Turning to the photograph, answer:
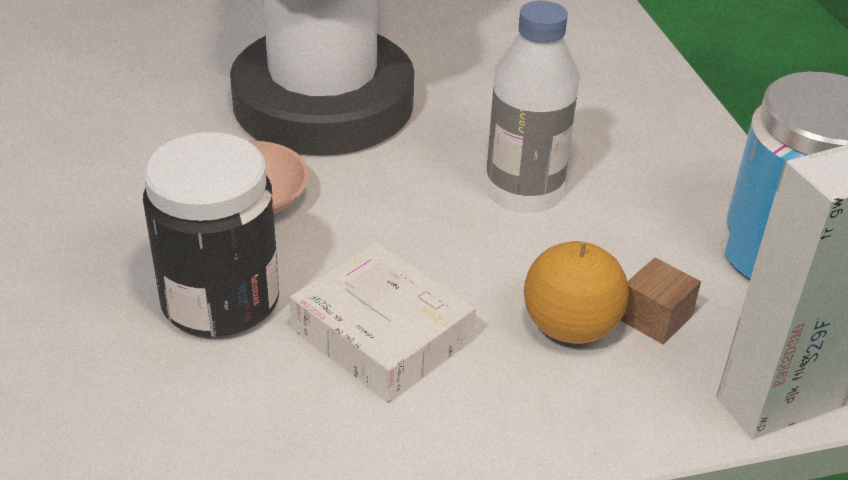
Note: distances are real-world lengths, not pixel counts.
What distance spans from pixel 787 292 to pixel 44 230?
0.470 meters

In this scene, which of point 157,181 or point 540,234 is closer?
point 157,181

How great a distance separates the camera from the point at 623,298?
0.649 metres

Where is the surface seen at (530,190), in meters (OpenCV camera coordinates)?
(0.072, -0.033, 0.756)

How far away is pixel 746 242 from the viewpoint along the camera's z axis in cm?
70.5

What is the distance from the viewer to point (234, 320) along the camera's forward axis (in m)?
0.656

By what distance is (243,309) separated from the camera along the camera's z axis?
2.147 ft

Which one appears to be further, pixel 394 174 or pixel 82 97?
pixel 82 97

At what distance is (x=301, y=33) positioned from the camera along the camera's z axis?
30.64 inches

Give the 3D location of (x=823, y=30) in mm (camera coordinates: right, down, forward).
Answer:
(835, -438, 2337)

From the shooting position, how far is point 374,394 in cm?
63.8

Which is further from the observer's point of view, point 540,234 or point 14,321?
point 540,234

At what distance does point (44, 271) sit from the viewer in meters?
0.709

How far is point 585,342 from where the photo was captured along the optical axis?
0.658m

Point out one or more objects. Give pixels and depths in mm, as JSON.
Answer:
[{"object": "bottle", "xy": [532, 113], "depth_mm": 716}, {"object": "box", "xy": [382, 320], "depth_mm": 644}]

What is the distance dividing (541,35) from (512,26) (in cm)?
27.8

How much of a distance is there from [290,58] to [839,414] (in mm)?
433

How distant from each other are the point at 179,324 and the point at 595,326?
24.4 cm
